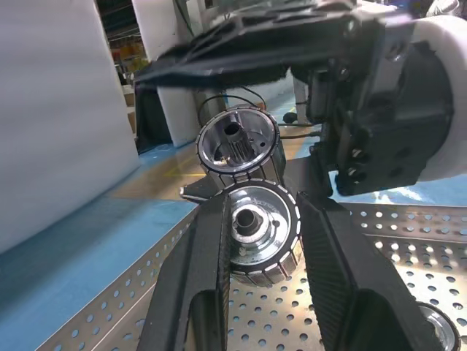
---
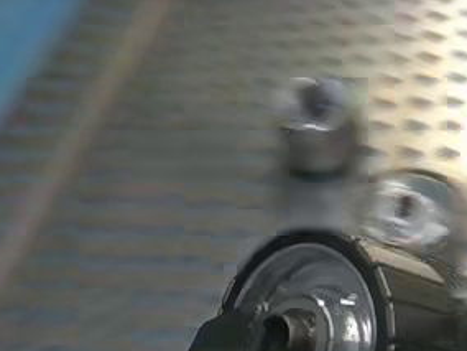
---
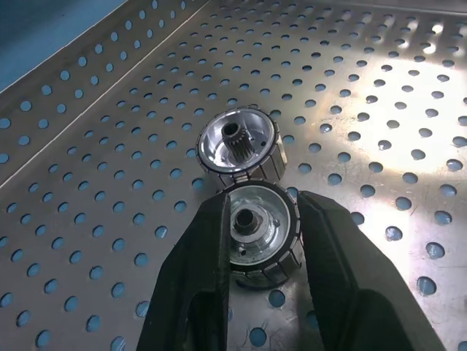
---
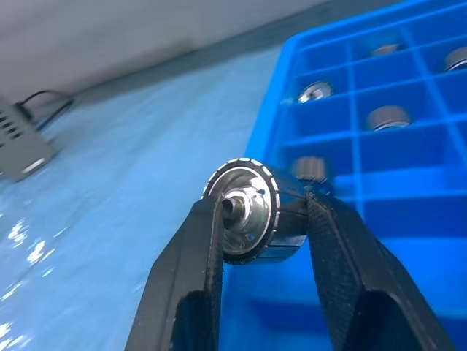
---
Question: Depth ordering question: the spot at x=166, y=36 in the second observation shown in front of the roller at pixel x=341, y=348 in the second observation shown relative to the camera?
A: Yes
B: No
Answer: B

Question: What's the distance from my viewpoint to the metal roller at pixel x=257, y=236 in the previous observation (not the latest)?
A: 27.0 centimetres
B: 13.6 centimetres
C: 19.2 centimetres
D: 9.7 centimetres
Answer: D

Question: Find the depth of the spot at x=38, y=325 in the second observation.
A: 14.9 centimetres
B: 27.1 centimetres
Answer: B

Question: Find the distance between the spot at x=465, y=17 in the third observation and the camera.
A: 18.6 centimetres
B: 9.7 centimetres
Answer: A

